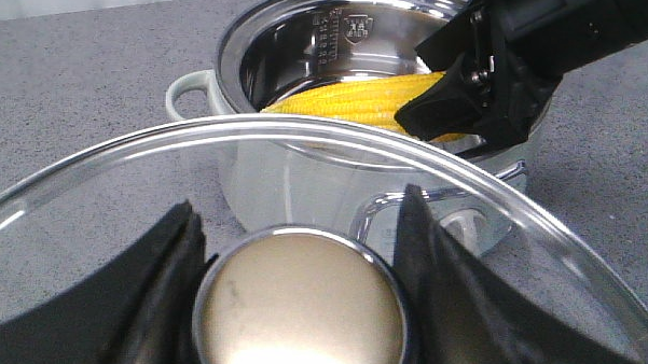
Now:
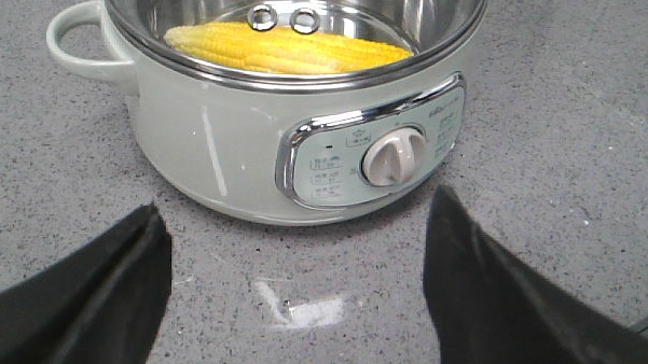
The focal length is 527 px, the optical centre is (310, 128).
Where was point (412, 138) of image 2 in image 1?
[476, 219]
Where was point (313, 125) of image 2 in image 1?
[388, 200]
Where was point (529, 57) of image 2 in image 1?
[590, 140]
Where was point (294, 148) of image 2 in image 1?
[370, 218]
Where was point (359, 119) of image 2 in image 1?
[427, 197]
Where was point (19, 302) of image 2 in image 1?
on the gripper
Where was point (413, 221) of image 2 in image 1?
hidden
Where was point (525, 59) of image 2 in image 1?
[585, 142]
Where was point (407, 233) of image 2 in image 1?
hidden
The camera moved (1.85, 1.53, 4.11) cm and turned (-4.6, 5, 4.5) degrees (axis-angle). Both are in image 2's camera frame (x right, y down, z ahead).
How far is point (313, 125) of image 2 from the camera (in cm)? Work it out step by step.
In image 1: (388, 200)
Lens distortion: small
Corrected for the turn = (388, 200) rotated by (4.6, -5, -4.5) degrees = (345, 152)
Disparity in x = 345 - 313 = 32 px
Pixels from centre = 345 - 310 = 35 px
Depth = (focal length * move right - pixels from centre * move ahead) / disparity = (527 * 1.85 - 35 * 4.11) / 32 = (974.95 - 143.85) / 32 = 831.1 / 32 = 26.0 cm
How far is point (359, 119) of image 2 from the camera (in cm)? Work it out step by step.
In image 1: (427, 197)
Lens distortion: small
Corrected for the turn = (427, 197) rotated by (4.6, -5, -4.5) degrees = (382, 146)
Disparity in y = 146 - 119 = 27 px
Pixels from centre = 146 - 128 = 18 px
Depth = (focal length * move down - pixels from centre * move ahead) / disparity = (527 * 1.53 - 18 * 4.11) / 27 = (806.31 - 73.98) / 27 = 732.33 / 27 = 27.1 cm
